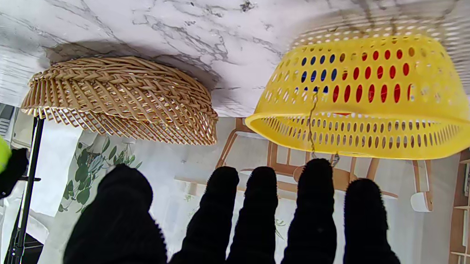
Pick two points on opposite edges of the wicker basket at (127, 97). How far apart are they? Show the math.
Physical span ≈ 23.8 cm
Edges: (29, 83), (212, 108)
Apparent span = √((212 - 29)² + (108 - 83)²) = 185 px
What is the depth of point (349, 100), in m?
0.155
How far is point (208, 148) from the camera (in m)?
0.819
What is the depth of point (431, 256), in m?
0.615
